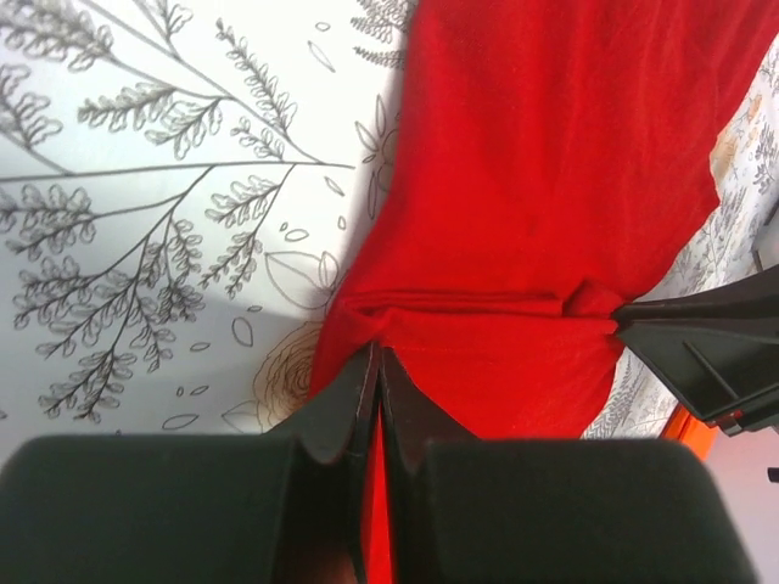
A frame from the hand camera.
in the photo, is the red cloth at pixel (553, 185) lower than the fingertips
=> no
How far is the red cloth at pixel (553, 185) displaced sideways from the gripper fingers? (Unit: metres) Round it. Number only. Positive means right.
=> 0.07
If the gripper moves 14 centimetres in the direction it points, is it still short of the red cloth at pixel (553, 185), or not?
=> no
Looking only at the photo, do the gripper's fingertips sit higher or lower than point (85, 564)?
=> higher
